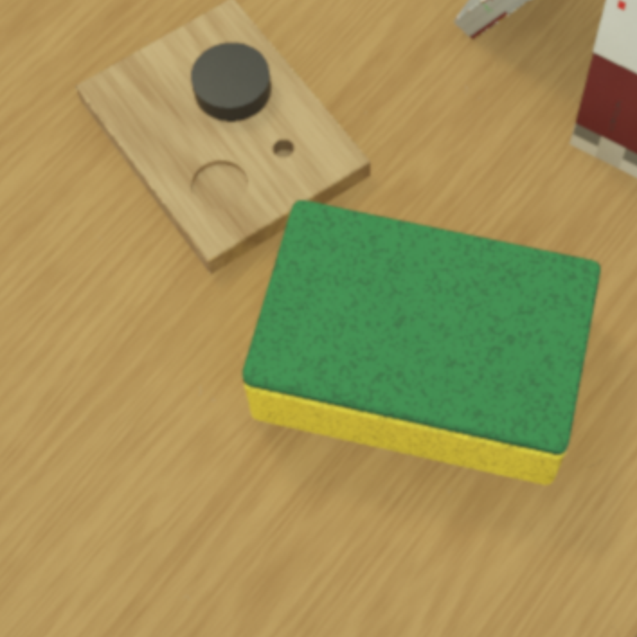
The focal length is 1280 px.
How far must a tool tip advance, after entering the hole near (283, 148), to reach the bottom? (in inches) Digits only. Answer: 0.3
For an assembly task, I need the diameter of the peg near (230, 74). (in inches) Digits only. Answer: 1.1
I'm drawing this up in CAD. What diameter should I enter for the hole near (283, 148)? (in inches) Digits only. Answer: 0.3
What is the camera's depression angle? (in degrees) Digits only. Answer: 65
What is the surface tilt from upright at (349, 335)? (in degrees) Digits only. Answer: 90
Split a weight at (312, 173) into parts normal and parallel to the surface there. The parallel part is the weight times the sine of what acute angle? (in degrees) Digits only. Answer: 0
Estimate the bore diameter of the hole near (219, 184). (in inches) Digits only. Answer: 0.8
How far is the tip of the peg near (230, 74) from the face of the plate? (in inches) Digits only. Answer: 0.4
